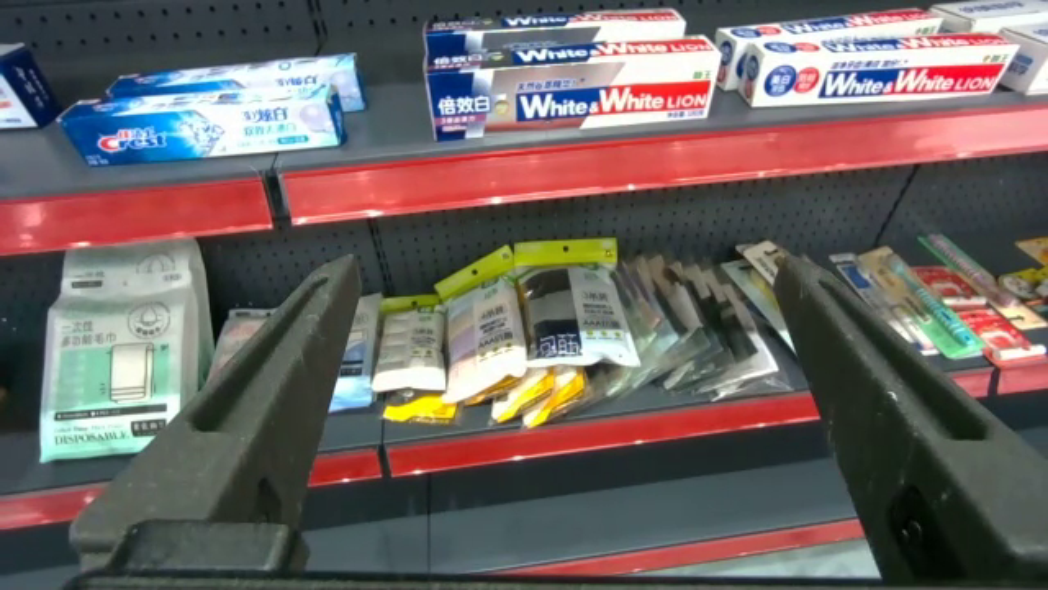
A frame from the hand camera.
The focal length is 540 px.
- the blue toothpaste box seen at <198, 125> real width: 0.046 m
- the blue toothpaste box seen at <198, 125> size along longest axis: 0.200 m
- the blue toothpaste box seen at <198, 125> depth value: 0.413 m
